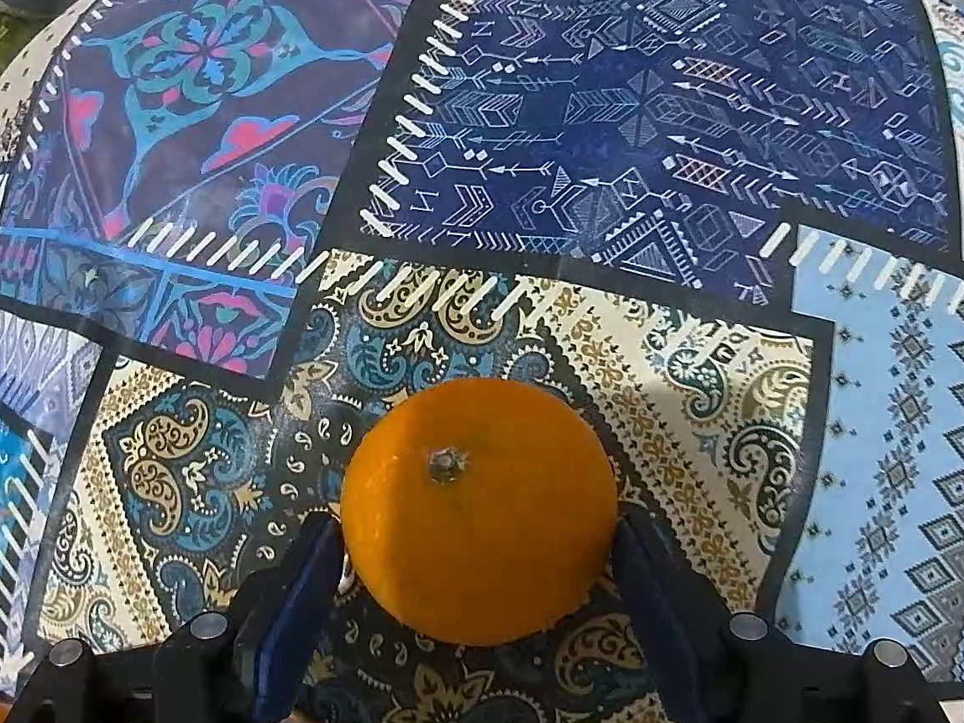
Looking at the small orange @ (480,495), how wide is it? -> around 59 millimeters
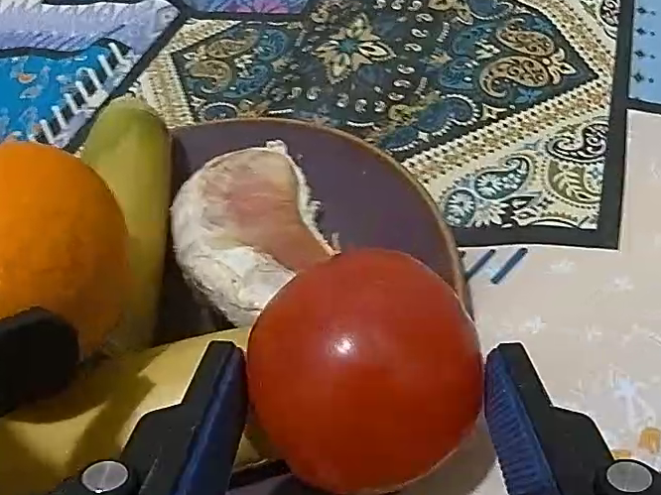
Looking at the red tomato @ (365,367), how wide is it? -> around 45 millimeters
